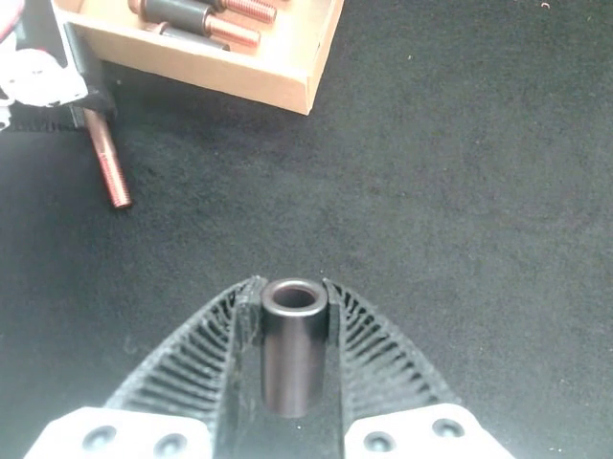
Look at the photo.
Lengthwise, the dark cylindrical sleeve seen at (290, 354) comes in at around forty-two millimetres.
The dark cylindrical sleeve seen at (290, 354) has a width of eighteen millimetres.
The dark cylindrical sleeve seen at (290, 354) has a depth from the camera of one hundred twenty-one millimetres.
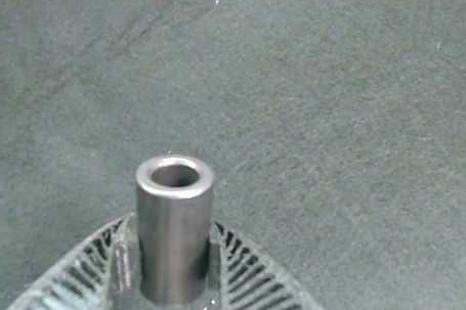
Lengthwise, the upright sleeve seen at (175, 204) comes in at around forty millimetres.
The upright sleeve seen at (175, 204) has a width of eighteen millimetres.
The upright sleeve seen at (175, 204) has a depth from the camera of one hundred eight millimetres.
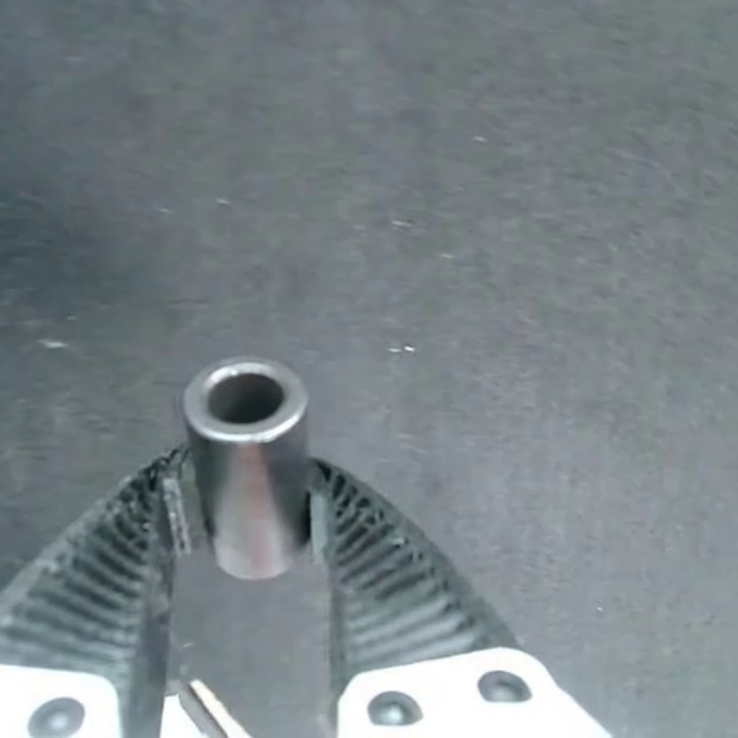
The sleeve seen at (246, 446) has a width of eighteen millimetres.
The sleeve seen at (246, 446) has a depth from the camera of one hundred one millimetres.
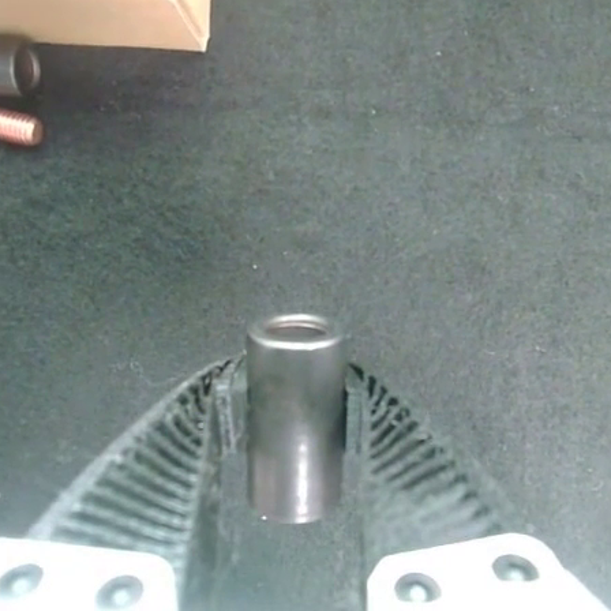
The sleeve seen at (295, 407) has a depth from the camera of one hundred sixteen millimetres.
